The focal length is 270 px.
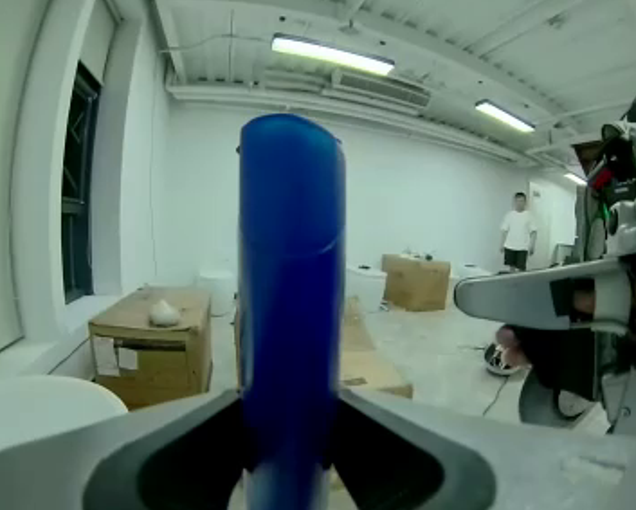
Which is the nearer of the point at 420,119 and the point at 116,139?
the point at 116,139

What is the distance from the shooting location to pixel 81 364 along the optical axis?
0.991 m

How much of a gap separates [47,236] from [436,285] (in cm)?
359.2

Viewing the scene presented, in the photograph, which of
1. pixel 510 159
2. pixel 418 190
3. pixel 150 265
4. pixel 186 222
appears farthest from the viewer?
pixel 510 159

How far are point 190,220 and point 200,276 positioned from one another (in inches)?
33.33

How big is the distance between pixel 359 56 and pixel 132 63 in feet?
6.050

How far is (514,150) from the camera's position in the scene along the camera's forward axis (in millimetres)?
4265

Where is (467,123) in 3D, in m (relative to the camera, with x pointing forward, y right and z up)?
(3.862, 2.396, 2.053)

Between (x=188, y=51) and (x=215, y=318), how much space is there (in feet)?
9.265

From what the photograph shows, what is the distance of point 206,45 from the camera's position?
2.220m

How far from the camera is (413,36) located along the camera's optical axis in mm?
2001

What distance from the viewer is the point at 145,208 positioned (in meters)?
2.036

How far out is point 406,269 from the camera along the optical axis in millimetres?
3395

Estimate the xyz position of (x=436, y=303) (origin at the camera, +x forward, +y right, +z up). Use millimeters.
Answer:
(3316, 1500, -605)

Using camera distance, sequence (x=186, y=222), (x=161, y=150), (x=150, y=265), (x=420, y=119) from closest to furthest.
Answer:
(x=150, y=265)
(x=161, y=150)
(x=186, y=222)
(x=420, y=119)

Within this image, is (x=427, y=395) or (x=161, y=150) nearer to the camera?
(x=427, y=395)

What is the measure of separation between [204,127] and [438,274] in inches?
132.58

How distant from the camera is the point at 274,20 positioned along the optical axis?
1.968 metres

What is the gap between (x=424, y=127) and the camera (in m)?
3.434

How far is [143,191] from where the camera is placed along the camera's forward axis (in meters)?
1.966

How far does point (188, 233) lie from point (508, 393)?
3.315m

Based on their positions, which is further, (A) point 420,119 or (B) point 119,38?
(A) point 420,119

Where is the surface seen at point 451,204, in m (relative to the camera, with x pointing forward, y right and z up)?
(4.193, 2.148, 0.802)
